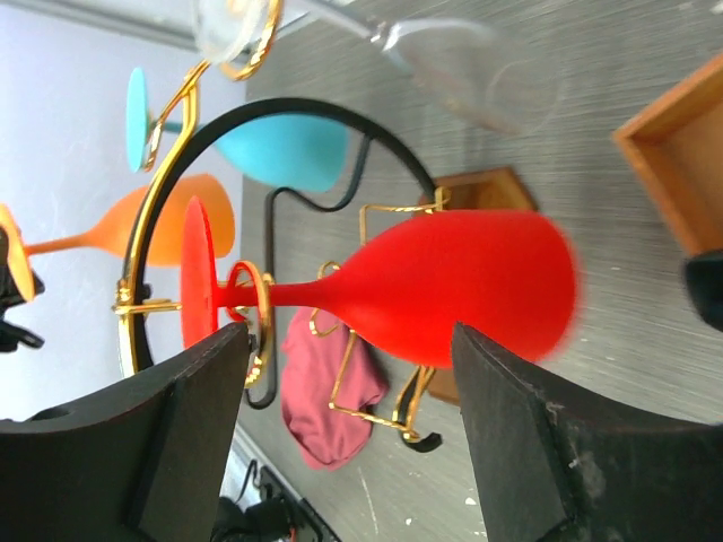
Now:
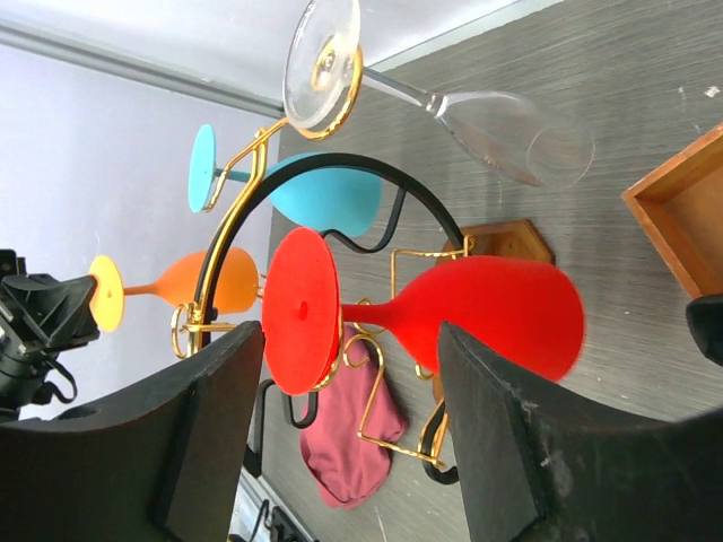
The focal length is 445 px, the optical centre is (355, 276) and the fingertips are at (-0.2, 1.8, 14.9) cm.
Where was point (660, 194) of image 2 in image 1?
[656, 134]
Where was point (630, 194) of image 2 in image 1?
[622, 135]
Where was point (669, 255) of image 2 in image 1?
[664, 204]
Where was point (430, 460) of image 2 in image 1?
[405, 429]
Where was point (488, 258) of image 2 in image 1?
[465, 212]
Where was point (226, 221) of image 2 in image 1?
[153, 184]
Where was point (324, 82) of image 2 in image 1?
[241, 5]
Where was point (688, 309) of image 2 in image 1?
[685, 267]
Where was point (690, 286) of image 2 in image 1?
[688, 238]
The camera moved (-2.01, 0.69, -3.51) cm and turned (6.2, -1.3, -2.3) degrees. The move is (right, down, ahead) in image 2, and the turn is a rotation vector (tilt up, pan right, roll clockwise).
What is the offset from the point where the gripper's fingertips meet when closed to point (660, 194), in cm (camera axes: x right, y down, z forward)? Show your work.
In image 1: (656, 134)
Lens distortion: small
With the camera's turn undone = (656, 134) rotated by (-6.2, 1.3, 2.3) degrees = (667, 196)
Disparity in x = 667 - 660 = 7 px, too small to triangulate
Estimated depth ≈ 29.9 cm
Right of the camera ≈ 20.8 cm
Down from the camera ≈ -5.5 cm
Offset = (right, down, depth) - fingertips = (20.8, -5.5, 29.9) - (-0.2, 1.8, 14.9) = (21.0, -7.3, 15.0) cm
Between the fingers? no
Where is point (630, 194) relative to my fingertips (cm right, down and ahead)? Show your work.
In image 1: (622, 135)
Lens distortion: small
With the camera's turn undone = (622, 135) rotated by (-6.2, 1.3, 2.3) degrees = (633, 196)
Disparity in x = 633 - 630 = 3 px, too small to triangulate
Estimated depth ≈ 29.6 cm
Right of the camera ≈ 18.5 cm
Down from the camera ≈ -5.5 cm
Offset = (right, down, depth) - fingertips = (18.5, -5.5, 29.6) - (-0.2, 1.8, 14.9) = (18.7, -7.3, 14.7) cm
Between the fingers? no
